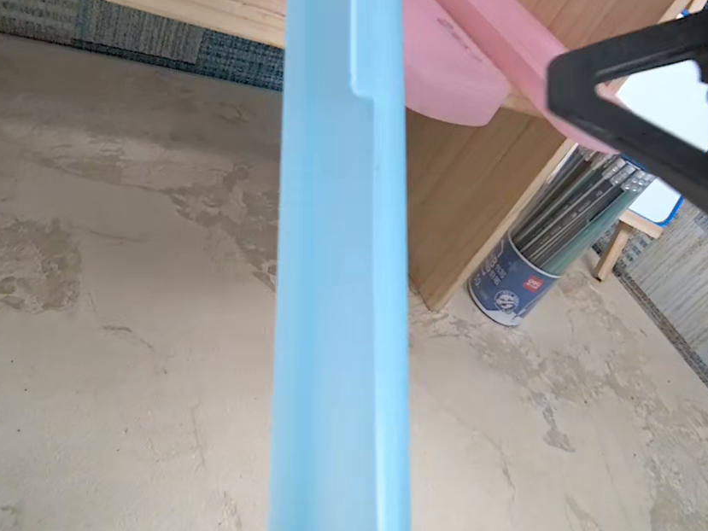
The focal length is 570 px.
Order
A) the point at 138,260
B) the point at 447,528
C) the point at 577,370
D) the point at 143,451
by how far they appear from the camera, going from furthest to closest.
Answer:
the point at 577,370
the point at 138,260
the point at 447,528
the point at 143,451

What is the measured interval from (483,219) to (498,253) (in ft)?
0.256

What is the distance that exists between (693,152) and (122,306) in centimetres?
33.5

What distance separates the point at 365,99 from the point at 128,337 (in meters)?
0.331

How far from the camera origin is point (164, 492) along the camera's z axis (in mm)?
311

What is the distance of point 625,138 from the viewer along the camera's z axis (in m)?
0.160

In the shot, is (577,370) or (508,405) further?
(577,370)

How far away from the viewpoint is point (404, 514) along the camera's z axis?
2.45 inches

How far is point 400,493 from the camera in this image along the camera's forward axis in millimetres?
63

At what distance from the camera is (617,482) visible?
494 millimetres

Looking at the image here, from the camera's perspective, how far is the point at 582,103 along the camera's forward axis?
0.538ft

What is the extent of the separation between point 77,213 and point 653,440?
21.61 inches

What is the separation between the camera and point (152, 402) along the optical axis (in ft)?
1.124

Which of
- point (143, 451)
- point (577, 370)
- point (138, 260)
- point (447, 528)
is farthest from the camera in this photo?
point (577, 370)

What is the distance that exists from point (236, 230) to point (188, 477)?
0.213 meters

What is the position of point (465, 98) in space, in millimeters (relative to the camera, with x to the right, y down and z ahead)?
(51, -72, 265)

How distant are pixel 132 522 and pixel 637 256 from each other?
0.787 metres

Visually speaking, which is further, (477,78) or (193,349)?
(193,349)

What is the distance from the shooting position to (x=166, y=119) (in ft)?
1.782

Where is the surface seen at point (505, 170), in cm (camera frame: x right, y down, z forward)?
(12.3, -7.4, 47.3)

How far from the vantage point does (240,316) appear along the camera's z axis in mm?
421

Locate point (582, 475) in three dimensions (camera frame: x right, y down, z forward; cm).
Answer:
(18.8, 16.3, 47.7)

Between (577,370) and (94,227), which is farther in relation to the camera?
(577,370)
